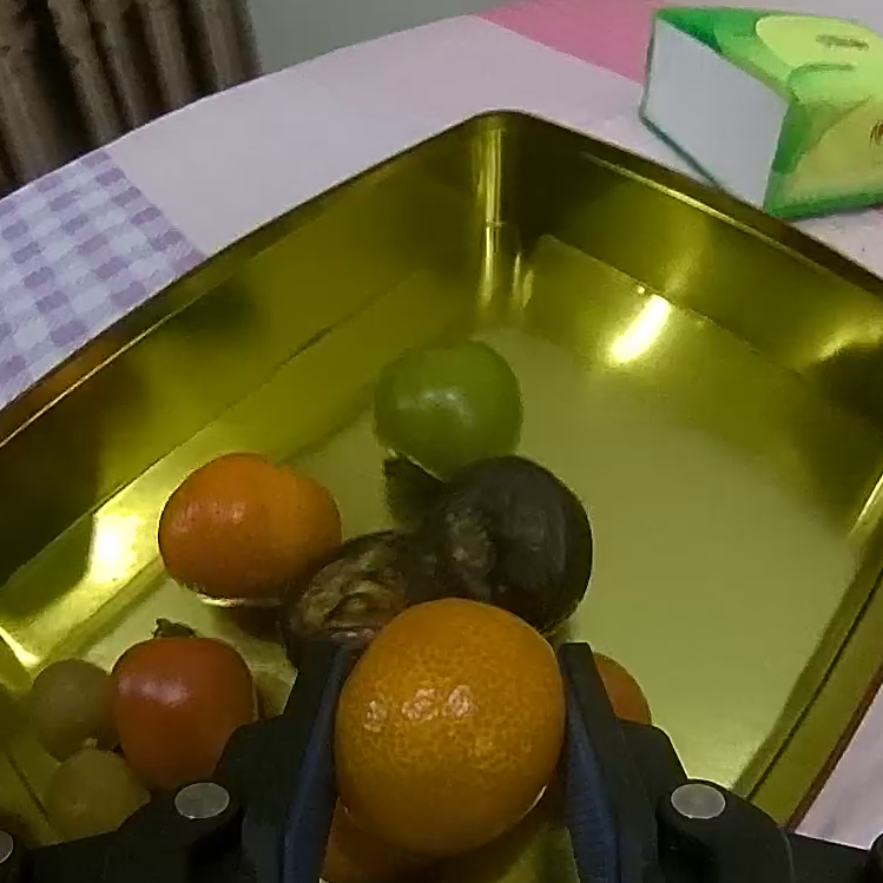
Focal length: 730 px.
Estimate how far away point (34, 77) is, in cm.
78.1
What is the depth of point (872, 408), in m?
0.19
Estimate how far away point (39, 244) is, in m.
0.28
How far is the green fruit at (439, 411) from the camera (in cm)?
17.5
